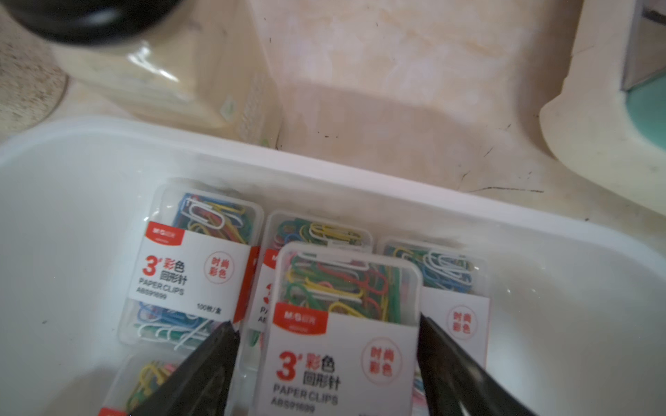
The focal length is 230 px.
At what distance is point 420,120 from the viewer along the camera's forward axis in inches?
5.82

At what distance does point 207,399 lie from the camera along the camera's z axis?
78mm

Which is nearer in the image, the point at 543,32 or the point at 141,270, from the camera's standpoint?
the point at 141,270

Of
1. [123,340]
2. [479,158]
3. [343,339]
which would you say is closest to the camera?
[343,339]

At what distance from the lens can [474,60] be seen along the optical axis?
0.513ft

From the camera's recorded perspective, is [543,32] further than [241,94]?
Yes

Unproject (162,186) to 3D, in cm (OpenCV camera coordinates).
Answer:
(-8.1, -0.7, 11.4)

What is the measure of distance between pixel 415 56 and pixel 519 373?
18.3 centimetres

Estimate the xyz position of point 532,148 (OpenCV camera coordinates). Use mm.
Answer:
(126, -31, 143)

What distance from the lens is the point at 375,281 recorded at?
0.085 meters

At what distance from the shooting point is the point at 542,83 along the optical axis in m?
0.151

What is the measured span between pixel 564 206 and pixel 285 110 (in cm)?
17.6

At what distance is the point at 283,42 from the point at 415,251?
0.147 meters

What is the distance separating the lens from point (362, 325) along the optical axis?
8.1 cm

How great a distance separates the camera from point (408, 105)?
15.0 cm

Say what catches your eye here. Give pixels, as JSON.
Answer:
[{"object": "white rounded-rectangular plastic storage box", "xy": [359, 176]}]

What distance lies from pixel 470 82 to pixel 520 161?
0.188ft

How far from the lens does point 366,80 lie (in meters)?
0.152
